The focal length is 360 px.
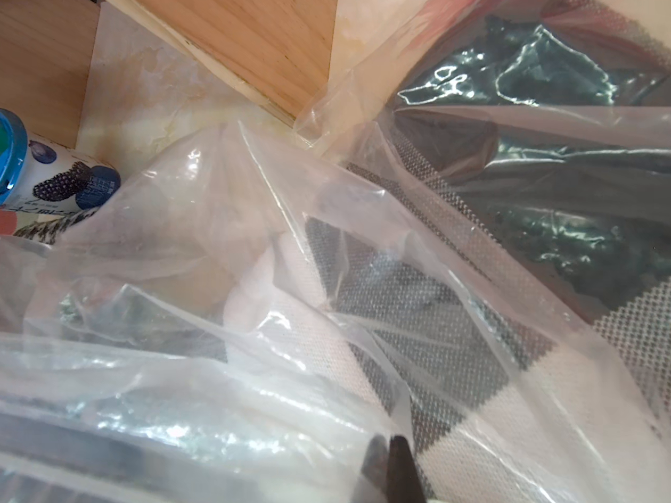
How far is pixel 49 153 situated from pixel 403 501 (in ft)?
1.45

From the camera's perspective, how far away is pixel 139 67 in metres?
0.46

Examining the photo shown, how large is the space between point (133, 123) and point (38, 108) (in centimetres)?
12.2

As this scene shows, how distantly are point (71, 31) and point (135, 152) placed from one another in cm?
19.4

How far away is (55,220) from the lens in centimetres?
42.4

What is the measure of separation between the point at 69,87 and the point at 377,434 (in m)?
0.56

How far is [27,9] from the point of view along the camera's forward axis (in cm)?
46.3

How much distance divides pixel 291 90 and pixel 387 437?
0.747 feet

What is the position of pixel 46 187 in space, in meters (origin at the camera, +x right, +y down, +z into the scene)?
(-0.275, -0.057, 0.387)

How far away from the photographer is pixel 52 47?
0.48 m

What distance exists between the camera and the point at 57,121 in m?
0.49

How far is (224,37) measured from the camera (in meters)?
0.22

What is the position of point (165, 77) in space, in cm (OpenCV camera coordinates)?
(-18.4, -18.0, 43.0)

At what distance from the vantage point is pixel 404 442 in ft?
0.28

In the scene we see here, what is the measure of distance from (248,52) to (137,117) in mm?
274

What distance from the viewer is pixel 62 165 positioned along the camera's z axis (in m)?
0.39

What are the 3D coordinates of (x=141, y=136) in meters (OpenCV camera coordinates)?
(-0.213, -0.120, 0.437)

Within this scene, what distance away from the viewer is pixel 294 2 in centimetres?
26.6
